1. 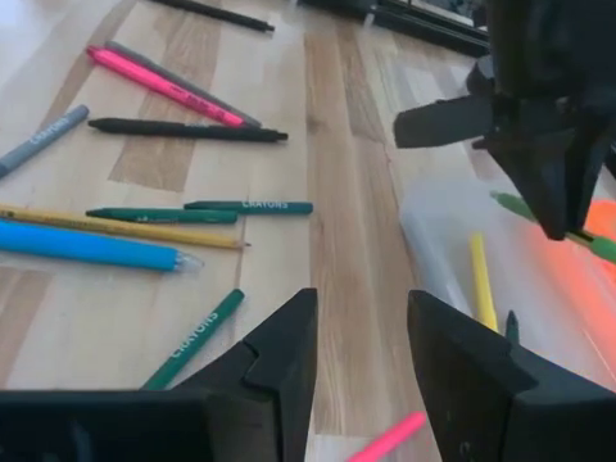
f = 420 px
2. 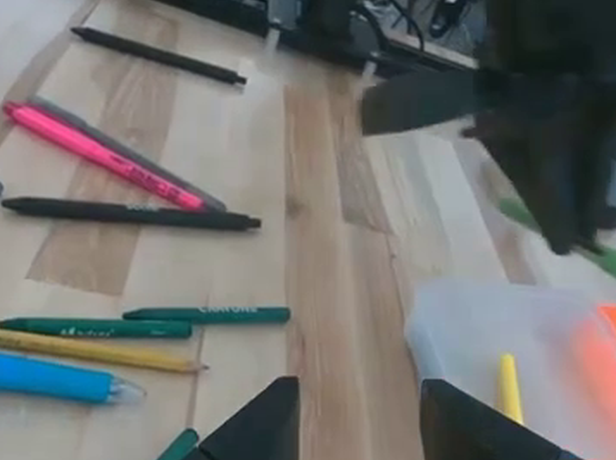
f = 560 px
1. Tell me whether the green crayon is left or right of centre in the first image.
Left
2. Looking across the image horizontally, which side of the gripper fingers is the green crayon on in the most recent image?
Left
